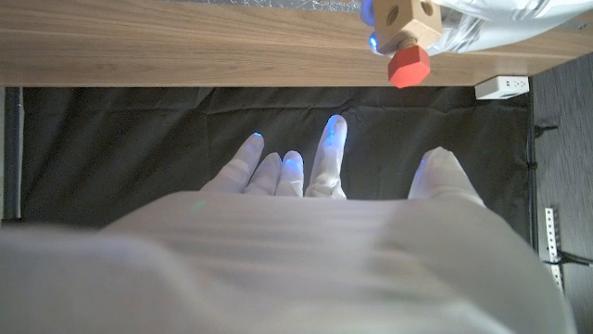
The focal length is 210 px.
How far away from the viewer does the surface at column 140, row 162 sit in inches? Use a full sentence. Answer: Along the camera's viewing axis, the surface at column 140, row 162 is 18.9 inches out.
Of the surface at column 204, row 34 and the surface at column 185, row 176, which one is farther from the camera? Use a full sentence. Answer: From the camera's viewpoint, the farther of the surface at column 185, row 176 and the surface at column 204, row 34 is the surface at column 185, row 176.
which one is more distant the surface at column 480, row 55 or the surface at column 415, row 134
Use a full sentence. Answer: Comparing how far the surface at column 480, row 55 and the surface at column 415, row 134 are from the camera, the farther is the surface at column 415, row 134.
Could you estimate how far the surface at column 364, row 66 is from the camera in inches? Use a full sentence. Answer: The image puts the surface at column 364, row 66 at a depth of 19.8 inches.
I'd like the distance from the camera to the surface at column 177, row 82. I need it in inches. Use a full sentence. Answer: The depth at the surface at column 177, row 82 is 18.6 inches.
